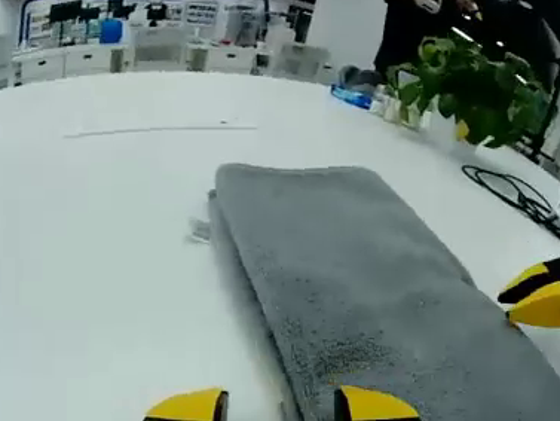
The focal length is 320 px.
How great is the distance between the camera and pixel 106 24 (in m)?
2.496

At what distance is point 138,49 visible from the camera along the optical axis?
2.227 m

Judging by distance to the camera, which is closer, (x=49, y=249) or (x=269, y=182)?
(x=49, y=249)

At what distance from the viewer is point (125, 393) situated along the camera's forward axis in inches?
4.58

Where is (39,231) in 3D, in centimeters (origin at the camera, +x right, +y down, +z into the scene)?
(-18.9, 1.0, 19.4)

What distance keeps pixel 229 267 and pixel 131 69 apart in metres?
2.692

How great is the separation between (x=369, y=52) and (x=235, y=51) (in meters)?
1.419

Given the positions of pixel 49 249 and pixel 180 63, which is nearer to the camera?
pixel 49 249

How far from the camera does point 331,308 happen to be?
0.160 m

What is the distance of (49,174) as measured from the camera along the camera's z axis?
0.872 ft

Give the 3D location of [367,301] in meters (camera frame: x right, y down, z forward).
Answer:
(0.049, 0.051, 0.168)

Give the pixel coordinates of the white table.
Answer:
(23,287)

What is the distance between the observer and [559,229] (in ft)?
1.430

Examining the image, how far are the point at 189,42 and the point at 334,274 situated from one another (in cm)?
291.2

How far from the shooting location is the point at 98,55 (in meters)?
2.003

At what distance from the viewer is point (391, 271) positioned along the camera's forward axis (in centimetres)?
19.3

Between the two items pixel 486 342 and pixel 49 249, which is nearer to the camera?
pixel 486 342

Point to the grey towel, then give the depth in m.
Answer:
[394, 317], 0.161 m

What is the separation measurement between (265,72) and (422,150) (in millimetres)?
2452
